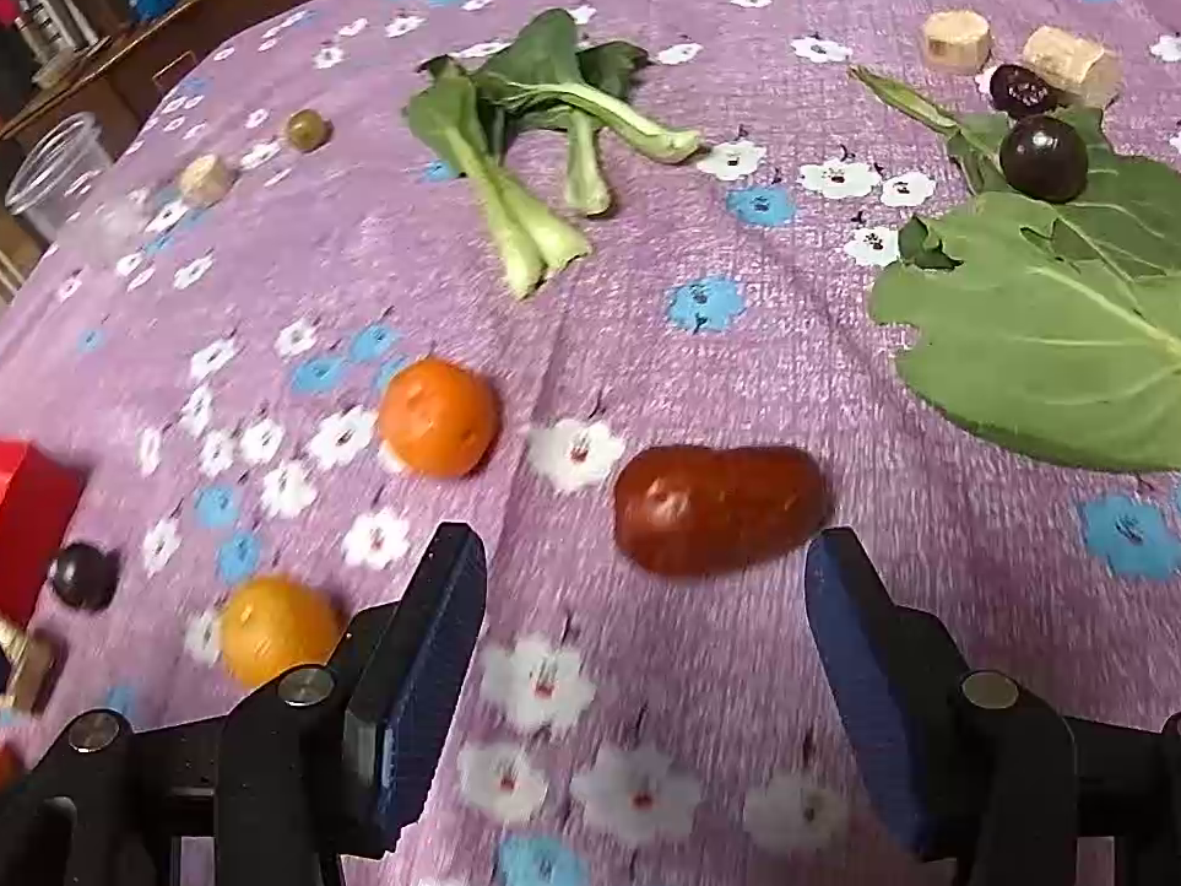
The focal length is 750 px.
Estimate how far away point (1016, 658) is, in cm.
13.4
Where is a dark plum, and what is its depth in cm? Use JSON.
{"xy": [1043, 158], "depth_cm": 20.1}
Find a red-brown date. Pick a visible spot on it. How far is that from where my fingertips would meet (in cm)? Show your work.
Where the fingertips would meet: pixel (648, 551), depth ≈ 12.9 cm
Red-brown date: pixel (718, 508), depth ≈ 15.5 cm
Ahead = object depth - fingertip depth = 15.5 - 12.9 = 2.6 cm
Right of the fingertips ≈ 1.5 cm
Down from the fingertips ≈ -0.2 cm
Straight-line distance = √(ahead² + right² + down²) = √(2.6² + 1.5² + (-0.2)²) = 3.0 cm
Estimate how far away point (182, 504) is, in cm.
23.3
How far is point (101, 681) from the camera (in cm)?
19.0
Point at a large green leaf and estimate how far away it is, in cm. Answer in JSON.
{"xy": [1083, 322], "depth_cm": 16.8}
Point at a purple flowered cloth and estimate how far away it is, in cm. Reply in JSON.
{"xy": [1022, 604], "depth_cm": 14.1}
